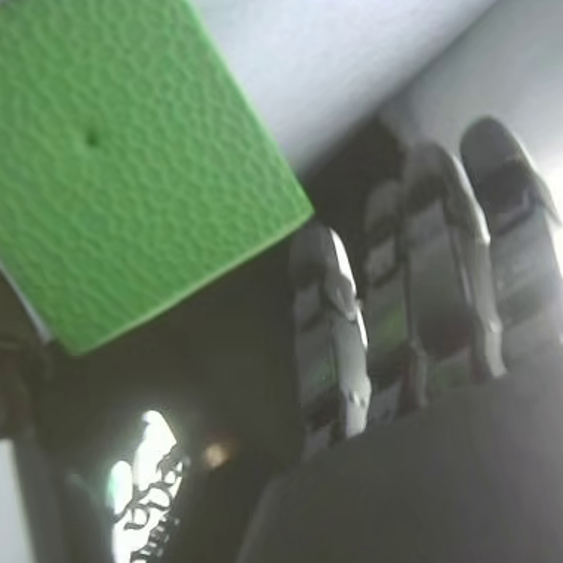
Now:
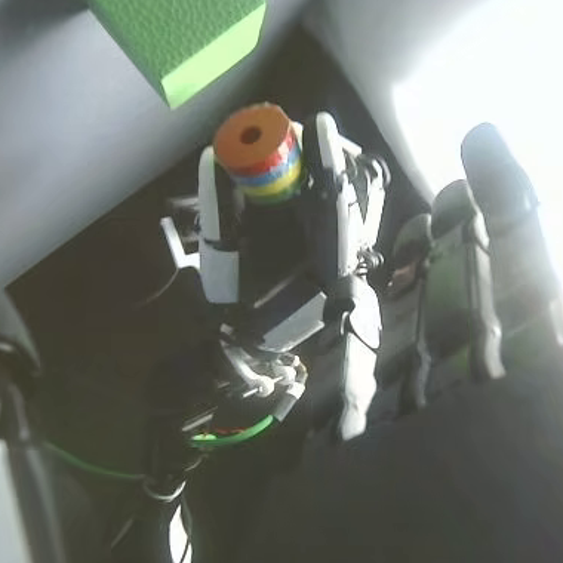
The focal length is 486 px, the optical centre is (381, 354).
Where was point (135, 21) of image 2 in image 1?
[26, 241]
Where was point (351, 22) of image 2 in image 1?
[439, 129]
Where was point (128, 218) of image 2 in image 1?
hidden
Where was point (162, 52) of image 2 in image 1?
[78, 306]
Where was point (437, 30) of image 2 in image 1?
[552, 155]
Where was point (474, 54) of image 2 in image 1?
out of view
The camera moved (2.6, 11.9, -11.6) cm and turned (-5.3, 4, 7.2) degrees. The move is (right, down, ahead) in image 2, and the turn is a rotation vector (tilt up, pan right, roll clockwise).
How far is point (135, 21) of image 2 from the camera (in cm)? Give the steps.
Same point in image 1: (26, 241)
Lens distortion: small
Corrected for the turn = (26, 241) rotated by (5.3, -4, -7.2) degrees = (-54, 236)
Shift in y = 236 - 21 = 215 px
Pixels from centre = 236 - 354 = -118 px
Depth = (focal length · move down - pixels from centre · move ahead) / shift = (486 · 11.9 - (-118) · (-11.6)) / 215 = (5783.4 - 1368.8) / 215 = 4414.6 / 215 = 20.5 cm
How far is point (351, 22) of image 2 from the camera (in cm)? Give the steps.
Same point in image 1: (439, 129)
Lens distortion: small
Corrected for the turn = (439, 129) rotated by (5.3, -4, -7.2) degrees = (374, 69)
Shift in y = 69 - 22 = 47 px
Pixels from centre = 69 - 354 = -285 px
Depth = (focal length · move down - pixels from centre · move ahead) / shift = (486 · 11.9 - (-285) · (-11.6)) / 47 = (5783.4 - 3306) / 47 = 2477.4 / 47 = 52.7 cm
